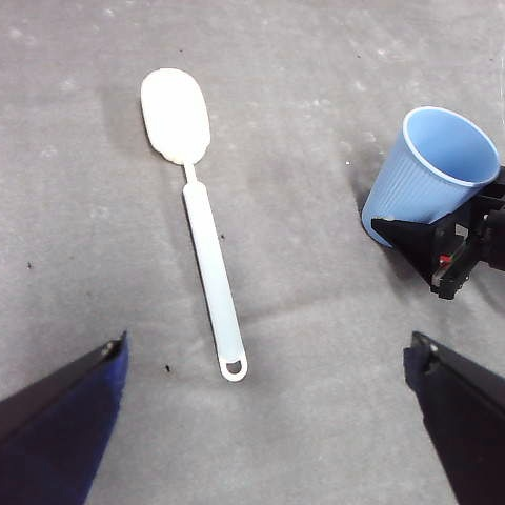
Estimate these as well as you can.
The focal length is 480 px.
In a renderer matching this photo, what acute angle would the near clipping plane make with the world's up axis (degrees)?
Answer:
54
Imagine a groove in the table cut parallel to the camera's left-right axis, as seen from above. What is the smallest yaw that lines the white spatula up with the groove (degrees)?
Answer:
72
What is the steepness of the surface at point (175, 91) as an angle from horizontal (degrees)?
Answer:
8
